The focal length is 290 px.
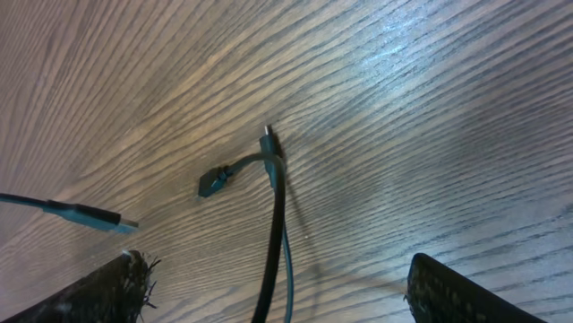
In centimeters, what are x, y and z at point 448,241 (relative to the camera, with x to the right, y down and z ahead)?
(9.4, 4.6, 16.4)

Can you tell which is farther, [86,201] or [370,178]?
[86,201]

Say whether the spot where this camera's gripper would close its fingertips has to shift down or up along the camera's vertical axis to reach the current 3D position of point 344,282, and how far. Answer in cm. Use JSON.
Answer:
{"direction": "down", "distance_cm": 5.0}

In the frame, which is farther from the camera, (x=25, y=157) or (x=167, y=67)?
(x=25, y=157)

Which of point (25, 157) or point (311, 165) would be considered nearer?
point (311, 165)

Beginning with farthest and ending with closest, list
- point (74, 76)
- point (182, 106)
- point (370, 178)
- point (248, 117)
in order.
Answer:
1. point (74, 76)
2. point (182, 106)
3. point (248, 117)
4. point (370, 178)

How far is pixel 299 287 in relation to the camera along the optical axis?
22.0 centimetres

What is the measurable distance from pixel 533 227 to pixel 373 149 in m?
0.087

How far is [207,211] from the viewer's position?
0.241 meters

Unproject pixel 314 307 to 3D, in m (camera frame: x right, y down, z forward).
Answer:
(0.023, 0.111, 0.218)

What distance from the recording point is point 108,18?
234mm

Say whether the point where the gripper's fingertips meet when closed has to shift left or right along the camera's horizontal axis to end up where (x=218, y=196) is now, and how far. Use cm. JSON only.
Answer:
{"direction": "left", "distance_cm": 5.2}

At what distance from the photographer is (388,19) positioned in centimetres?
14.9

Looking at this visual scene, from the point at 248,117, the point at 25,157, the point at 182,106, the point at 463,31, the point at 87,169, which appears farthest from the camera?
the point at 25,157

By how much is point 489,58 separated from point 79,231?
42.0 centimetres

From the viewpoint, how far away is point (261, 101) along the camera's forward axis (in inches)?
7.62

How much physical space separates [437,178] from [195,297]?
9.46 inches

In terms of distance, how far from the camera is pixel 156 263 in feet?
0.957

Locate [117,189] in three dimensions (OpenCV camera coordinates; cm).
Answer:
(-16.5, 2.9, 28.8)

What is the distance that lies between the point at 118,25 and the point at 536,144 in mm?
288

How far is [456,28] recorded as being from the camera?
13.8cm

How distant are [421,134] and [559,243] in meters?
0.084

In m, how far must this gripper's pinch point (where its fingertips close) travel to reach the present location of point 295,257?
0.126

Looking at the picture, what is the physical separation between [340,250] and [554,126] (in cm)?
13.1

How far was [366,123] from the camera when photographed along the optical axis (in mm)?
168

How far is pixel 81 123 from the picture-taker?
11.28 inches

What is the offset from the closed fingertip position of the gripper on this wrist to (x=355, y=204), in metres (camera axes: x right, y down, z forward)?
(0.045, -0.007, 0.088)
